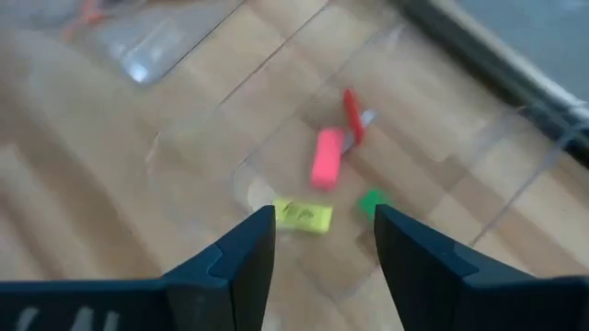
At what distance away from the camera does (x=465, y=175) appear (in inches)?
10.07

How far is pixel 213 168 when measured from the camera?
0.886 feet

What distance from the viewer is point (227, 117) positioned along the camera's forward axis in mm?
279

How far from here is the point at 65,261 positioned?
10.27 inches

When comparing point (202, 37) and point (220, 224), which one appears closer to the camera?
point (220, 224)

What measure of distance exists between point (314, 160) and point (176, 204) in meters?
0.130

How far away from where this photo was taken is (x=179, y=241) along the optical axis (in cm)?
25.9

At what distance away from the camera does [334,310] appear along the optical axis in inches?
9.51

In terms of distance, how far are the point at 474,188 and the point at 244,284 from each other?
248mm

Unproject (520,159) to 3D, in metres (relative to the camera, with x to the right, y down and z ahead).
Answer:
(0.190, -0.005, 0.255)

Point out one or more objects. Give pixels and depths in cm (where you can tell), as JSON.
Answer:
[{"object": "green eraser", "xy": [373, 202]}, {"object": "yellow eraser", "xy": [304, 216], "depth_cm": 25.0}, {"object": "pink eraser", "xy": [327, 159], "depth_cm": 25.9}]

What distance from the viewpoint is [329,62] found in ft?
0.929

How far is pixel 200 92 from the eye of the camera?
285mm

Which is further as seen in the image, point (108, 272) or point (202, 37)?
point (202, 37)

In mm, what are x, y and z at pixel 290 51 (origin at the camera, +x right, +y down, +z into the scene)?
(-9, -111, 288)

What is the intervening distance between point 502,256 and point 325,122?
0.185m

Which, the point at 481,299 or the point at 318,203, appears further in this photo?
the point at 318,203

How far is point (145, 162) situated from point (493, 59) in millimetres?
336
